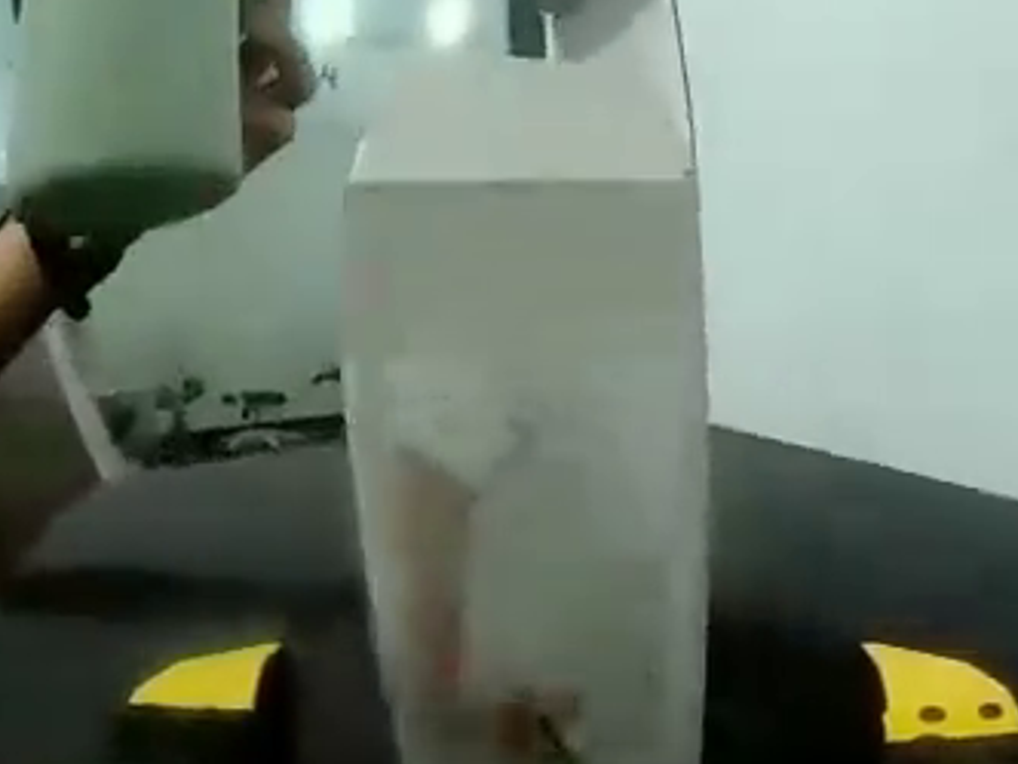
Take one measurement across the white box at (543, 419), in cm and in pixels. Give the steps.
Real span ~ 6.5 cm
Edges: (347, 428), (705, 412)
Span in pixels = sqrt((705 - 347)**2 + (428 - 412)**2) = 358 px
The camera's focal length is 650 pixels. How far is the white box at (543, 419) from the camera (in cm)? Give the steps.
Depth = focal length * real span / span in pixels = 650 * 6.5 / 358 = 11.8 cm
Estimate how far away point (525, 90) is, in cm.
11.5
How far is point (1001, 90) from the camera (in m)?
0.376
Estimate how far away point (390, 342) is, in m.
0.101
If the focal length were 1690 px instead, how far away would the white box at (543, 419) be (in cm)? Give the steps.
Depth = focal length * real span / span in pixels = 1690 * 6.5 / 358 = 30.7 cm
